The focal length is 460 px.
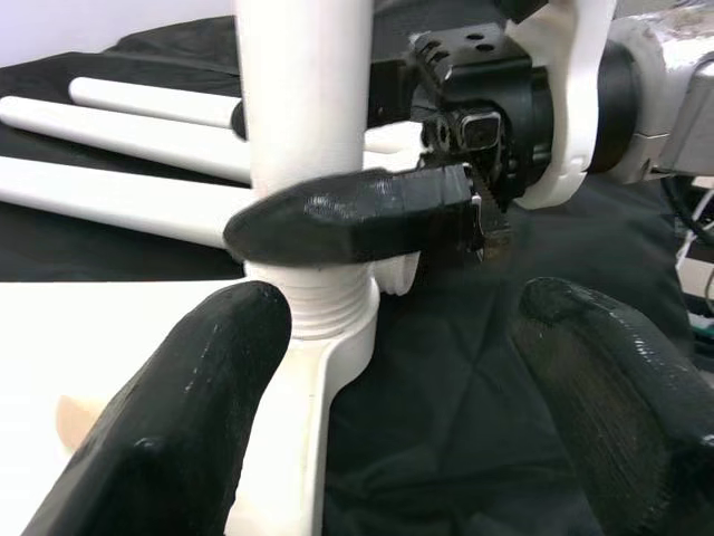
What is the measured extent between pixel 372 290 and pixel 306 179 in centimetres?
7.0

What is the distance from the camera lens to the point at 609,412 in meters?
0.067

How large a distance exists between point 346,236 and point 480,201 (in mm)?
42

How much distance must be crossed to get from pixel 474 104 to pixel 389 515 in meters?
0.147

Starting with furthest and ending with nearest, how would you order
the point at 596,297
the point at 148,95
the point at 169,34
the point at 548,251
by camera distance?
1. the point at 169,34
2. the point at 148,95
3. the point at 548,251
4. the point at 596,297

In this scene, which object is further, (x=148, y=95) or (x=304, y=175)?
(x=148, y=95)

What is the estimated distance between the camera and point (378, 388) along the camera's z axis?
0.200 metres

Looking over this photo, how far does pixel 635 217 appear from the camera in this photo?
0.295 m

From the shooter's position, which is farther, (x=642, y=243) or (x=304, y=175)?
(x=642, y=243)

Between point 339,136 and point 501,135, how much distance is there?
55mm

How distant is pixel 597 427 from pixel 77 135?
0.373 meters

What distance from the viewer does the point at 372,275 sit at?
21.0 centimetres

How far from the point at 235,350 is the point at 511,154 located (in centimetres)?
11.7

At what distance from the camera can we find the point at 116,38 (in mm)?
588

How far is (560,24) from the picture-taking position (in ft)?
0.456

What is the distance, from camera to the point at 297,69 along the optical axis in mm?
136

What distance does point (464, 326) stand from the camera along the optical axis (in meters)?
0.226

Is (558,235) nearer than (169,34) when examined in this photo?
Yes

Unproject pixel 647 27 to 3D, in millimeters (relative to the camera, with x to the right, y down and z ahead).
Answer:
(98, -83, 155)

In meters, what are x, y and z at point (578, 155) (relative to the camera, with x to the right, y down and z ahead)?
(0.072, -0.037, 0.151)

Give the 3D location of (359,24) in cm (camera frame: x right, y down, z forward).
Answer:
(-0.1, -7.3, 13.5)

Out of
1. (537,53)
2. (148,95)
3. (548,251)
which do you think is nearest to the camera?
(537,53)

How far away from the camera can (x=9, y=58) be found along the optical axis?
476 millimetres
